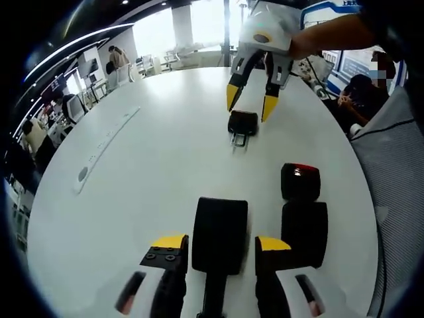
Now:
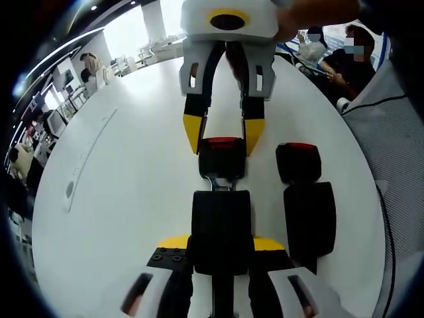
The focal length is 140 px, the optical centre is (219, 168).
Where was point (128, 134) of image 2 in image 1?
[147, 133]
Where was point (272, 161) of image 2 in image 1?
[276, 177]
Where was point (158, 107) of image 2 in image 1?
[179, 113]
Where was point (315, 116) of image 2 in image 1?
[324, 140]
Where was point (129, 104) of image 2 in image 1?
[151, 105]
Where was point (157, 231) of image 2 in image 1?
[161, 224]
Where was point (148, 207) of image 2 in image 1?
[157, 201]
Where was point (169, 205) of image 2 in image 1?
[176, 203]
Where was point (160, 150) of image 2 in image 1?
[176, 153]
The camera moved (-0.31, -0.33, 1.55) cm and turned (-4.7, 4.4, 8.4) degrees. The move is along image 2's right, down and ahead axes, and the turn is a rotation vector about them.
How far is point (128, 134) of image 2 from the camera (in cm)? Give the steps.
Match in image 1: (147, 133)
Lens distortion: too large to triangulate
Estimated depth ≈ 21.1 cm
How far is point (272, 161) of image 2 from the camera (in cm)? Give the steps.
Match in image 1: (276, 177)
Lens distortion: too large to triangulate
Estimated depth ≈ 16.1 cm
